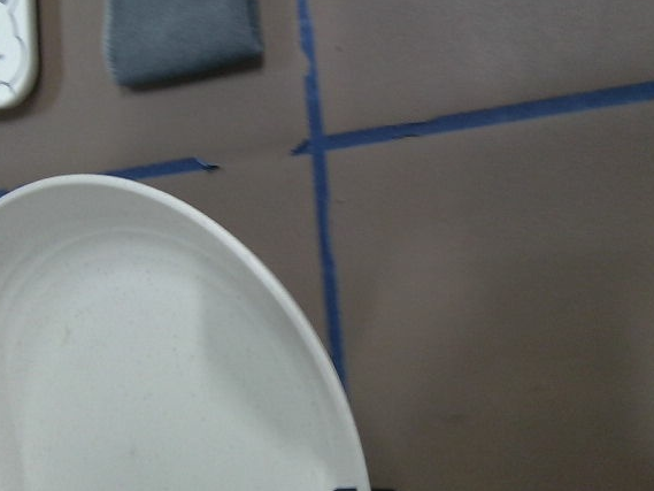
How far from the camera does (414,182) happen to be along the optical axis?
0.326 m

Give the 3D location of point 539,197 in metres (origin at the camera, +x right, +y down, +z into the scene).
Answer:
(0.120, -0.027, 0.302)

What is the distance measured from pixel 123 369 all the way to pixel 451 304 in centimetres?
19.3

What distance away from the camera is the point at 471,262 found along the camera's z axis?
0.316 m

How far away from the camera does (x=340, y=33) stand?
34.0 centimetres

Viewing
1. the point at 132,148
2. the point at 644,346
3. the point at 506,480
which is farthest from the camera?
the point at 132,148

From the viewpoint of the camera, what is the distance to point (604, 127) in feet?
0.950

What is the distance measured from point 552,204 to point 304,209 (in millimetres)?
151

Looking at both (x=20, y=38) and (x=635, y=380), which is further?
(x=20, y=38)

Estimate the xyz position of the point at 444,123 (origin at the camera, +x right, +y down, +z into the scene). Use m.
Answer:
(0.070, -0.073, 0.319)

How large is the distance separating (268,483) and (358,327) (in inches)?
6.60

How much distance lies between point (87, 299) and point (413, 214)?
19.4 centimetres

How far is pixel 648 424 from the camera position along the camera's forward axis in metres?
0.287

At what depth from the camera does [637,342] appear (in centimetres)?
28.8

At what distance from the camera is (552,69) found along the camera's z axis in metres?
0.297

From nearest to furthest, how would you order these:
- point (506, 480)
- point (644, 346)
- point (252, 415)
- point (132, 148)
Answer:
point (252, 415), point (644, 346), point (506, 480), point (132, 148)

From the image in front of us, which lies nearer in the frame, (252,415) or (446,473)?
(252,415)

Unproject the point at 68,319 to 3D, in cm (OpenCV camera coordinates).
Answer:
(-10.3, 2.9, 21.2)

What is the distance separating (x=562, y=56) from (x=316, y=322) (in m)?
0.215

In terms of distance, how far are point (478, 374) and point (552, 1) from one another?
0.217 m

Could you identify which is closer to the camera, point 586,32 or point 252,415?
point 252,415

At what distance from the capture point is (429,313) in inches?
12.81

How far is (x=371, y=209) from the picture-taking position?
33.6 cm
